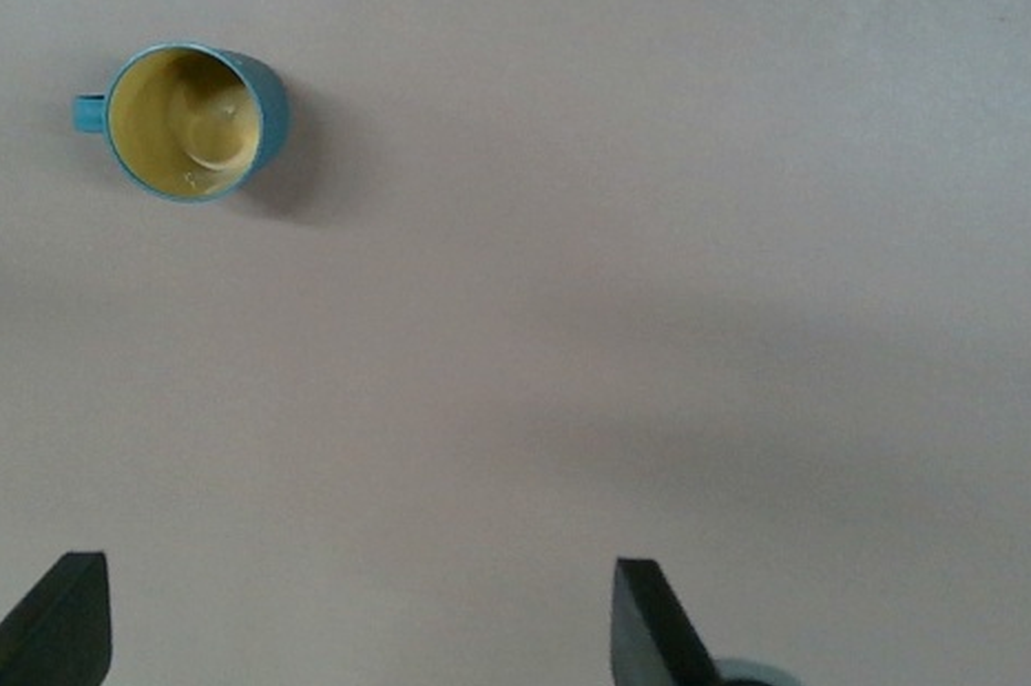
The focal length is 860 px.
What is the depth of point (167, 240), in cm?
55.1
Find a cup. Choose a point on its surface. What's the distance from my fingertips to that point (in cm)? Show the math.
Where the fingertips would meet: pixel (369, 576), depth ≈ 16.4 cm
Cup: pixel (191, 118), depth ≈ 53.0 cm
Forward = object depth - fingertip depth = 53.0 - 16.4 = 36.6 cm
Right of the fingertips ≈ -13.4 cm
Down from the fingertips ≈ -15.0 cm
Straight-line distance = sqrt(forward^2 + right^2 + down^2) = sqrt(36.6^2 + (-13.4)^2 + (-15.0)^2) = 41.8 cm
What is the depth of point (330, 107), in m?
0.530
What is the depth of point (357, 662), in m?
0.618
